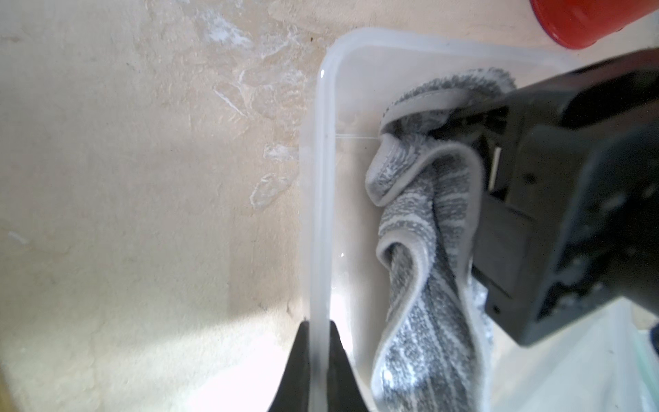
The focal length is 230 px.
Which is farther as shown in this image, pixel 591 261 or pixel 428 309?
pixel 428 309

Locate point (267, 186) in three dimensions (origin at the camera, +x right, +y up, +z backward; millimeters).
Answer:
(-30, 7, -132)

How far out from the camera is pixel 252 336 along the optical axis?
0.417ft

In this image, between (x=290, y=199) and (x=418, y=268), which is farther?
(x=290, y=199)

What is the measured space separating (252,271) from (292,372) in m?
0.069

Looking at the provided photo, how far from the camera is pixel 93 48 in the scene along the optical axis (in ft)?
0.381

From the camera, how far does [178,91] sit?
4.89 inches

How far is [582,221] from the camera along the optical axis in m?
0.061

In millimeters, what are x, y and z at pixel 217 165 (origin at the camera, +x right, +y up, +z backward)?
(-56, 18, -127)

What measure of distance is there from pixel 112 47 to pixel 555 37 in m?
0.314

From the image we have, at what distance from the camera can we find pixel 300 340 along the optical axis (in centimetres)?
8.1

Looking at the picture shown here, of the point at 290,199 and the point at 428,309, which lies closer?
the point at 428,309

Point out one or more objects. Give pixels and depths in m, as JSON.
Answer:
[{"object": "grey striped cloth", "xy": [424, 250], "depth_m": 0.102}]

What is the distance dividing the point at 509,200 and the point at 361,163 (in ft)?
0.262

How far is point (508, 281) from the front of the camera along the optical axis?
0.082 metres

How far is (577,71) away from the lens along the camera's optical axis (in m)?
0.074

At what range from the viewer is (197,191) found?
0.124 metres

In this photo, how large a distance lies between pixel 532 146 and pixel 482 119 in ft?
0.090
